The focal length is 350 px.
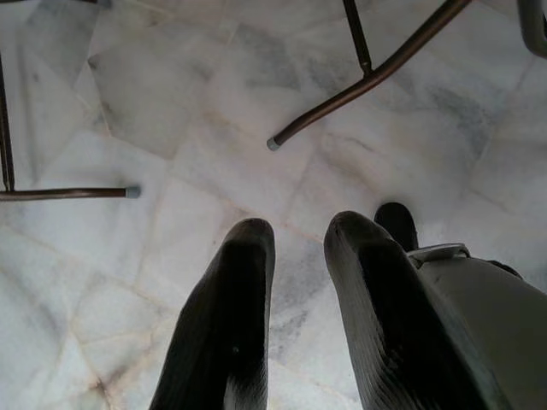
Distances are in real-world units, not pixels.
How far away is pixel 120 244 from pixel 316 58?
589 mm

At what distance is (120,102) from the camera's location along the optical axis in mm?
830

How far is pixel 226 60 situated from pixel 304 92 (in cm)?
20.0

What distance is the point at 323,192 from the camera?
0.687 meters

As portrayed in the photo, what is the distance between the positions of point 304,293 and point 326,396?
0.196m

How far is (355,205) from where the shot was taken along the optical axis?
67.2 centimetres

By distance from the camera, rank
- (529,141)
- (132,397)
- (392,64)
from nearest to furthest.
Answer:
(392,64) → (529,141) → (132,397)

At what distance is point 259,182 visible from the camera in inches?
28.24

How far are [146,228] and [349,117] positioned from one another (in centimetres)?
49.3

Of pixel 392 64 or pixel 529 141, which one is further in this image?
pixel 529 141

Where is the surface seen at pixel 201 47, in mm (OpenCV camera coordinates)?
(-165, -357, 797)

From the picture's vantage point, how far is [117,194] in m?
0.747

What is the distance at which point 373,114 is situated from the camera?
26.77 inches

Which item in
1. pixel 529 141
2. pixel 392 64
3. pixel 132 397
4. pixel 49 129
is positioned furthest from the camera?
pixel 49 129

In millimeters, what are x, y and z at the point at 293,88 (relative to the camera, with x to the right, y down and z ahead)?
(42, -237, 720)

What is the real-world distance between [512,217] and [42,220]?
1.014 metres

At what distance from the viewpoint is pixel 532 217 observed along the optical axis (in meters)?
0.610

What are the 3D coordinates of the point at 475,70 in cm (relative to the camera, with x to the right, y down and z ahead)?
(38.2, -25.0, 65.0)

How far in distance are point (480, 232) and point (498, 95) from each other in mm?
258

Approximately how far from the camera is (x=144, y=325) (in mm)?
752

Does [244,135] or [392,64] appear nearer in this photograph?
[392,64]

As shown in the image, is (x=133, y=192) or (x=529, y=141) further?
(x=133, y=192)

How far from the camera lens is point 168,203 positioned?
0.760 metres
